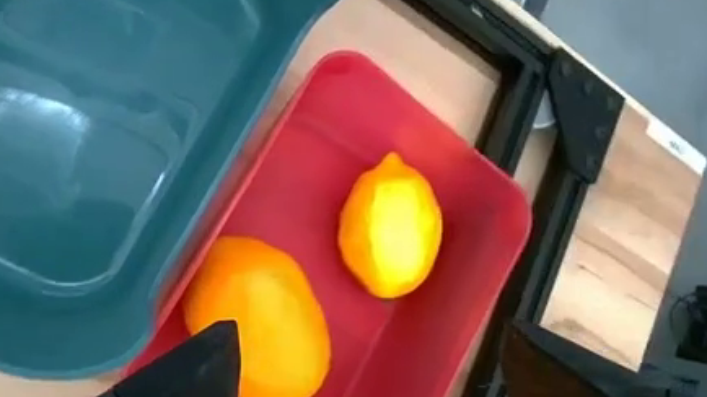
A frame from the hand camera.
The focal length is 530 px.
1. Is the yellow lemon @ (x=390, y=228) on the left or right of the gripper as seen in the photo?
Right, I think.
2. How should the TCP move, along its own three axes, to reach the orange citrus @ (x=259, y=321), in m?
Move the gripper 0.037 m to the left, 0.046 m down and 0.097 m forward.
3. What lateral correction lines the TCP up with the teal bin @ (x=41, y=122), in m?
Around 0.133 m to the left.
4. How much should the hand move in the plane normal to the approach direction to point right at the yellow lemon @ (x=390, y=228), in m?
The sideways and vertical offset from the gripper's axis to the yellow lemon @ (x=390, y=228) is 0.020 m to the right and 0.020 m down.
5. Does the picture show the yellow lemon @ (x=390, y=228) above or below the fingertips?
In the picture, the yellow lemon @ (x=390, y=228) is above the fingertips.
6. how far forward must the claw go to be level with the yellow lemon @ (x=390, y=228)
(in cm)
Roughly 14.2 cm.
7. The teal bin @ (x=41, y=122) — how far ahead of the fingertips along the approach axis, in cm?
Still 13.6 cm.
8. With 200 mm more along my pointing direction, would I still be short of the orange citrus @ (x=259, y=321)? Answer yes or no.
No.
